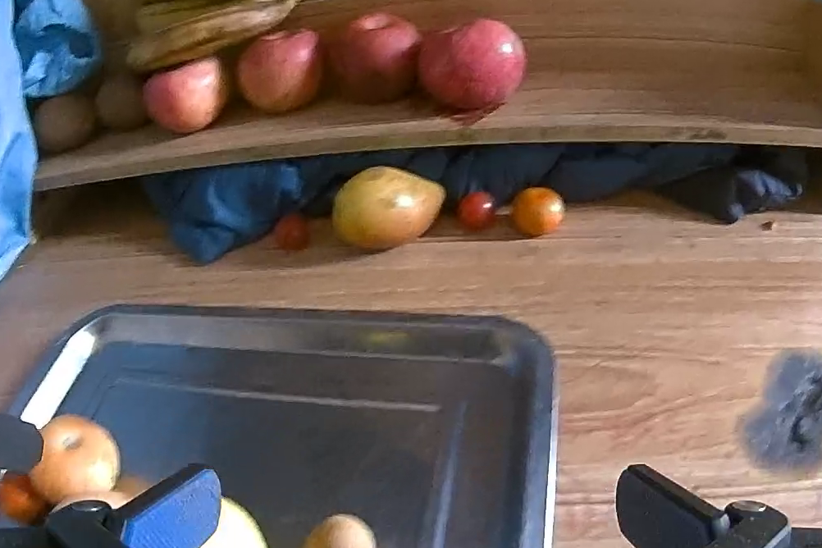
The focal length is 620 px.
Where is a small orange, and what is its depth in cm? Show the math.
Pixel: (536, 210)
Edge pixels: (511, 212), (563, 212)
Apparent size = 563 - 511 = 52 px
Physical size: about 3.4 cm
Depth = focal length * physical size / apparent size = 620 * 3.4 / 52 = 40.5 cm
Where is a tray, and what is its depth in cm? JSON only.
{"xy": [417, 425], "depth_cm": 29.1}
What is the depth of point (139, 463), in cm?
29.2
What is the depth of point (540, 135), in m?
0.368
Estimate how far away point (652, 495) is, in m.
0.108
